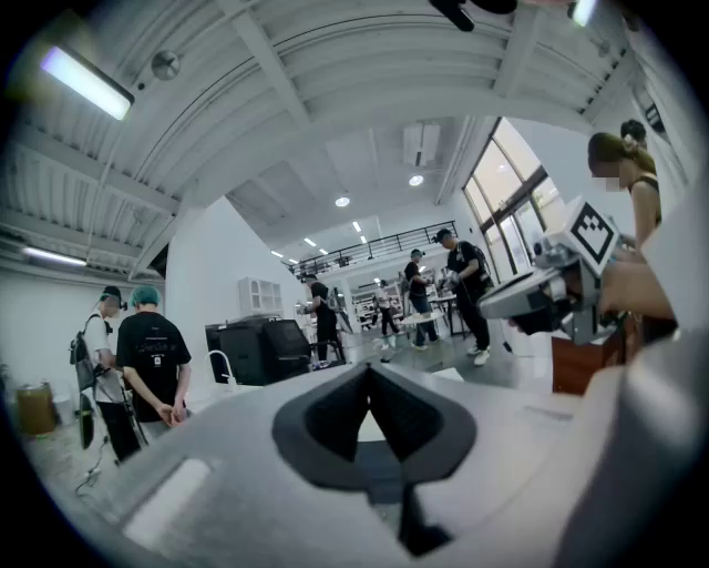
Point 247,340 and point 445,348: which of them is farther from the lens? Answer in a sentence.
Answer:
Between point 247,340 and point 445,348, the object deeper in the scene is point 445,348.
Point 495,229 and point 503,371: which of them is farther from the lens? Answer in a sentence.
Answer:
Between point 495,229 and point 503,371, the object deeper in the scene is point 495,229.
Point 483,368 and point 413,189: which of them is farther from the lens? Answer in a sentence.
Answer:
Between point 483,368 and point 413,189, the object deeper in the scene is point 413,189.
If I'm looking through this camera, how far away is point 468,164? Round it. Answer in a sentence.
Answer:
The camera is separated from point 468,164 by 13 feet.
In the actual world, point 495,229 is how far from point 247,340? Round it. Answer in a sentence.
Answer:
Measured in 3D, the distance from point 495,229 to point 247,340 is 21 feet.
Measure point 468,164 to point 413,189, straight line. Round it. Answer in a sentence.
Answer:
Between point 468,164 and point 413,189, the distance is 8 feet.
